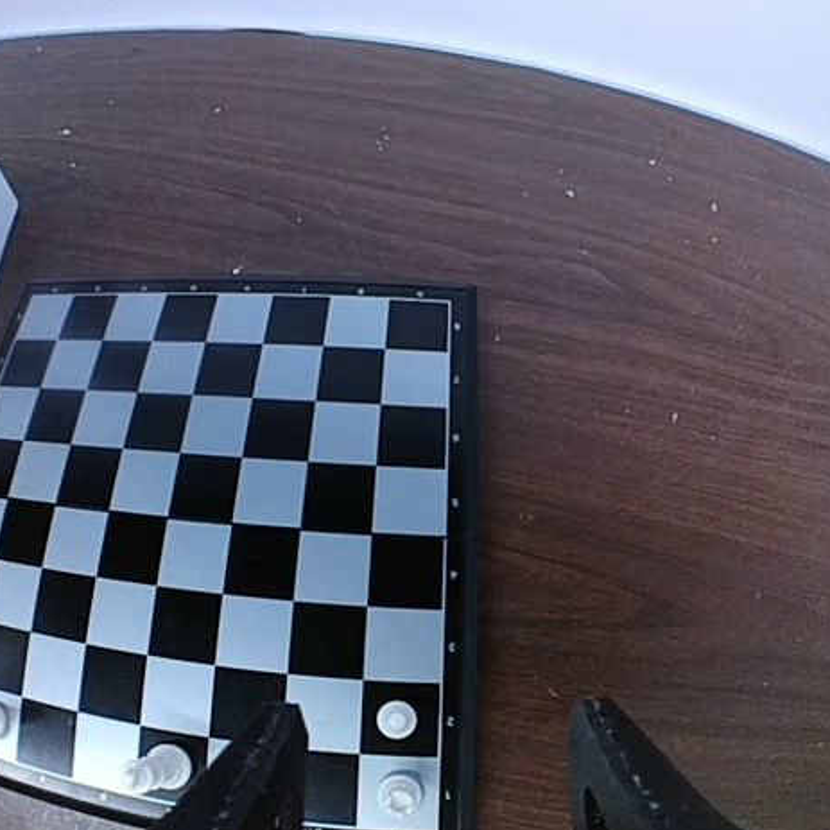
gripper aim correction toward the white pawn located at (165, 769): 106 mm to the left, 124 mm down
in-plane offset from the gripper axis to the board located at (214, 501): 100 mm to the left, 58 mm down
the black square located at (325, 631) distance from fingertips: 160 mm
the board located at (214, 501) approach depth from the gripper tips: 162 mm
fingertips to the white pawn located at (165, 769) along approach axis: 60 mm
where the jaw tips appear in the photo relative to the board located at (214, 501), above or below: below
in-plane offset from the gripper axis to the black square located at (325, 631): 45 mm to the left, 95 mm down
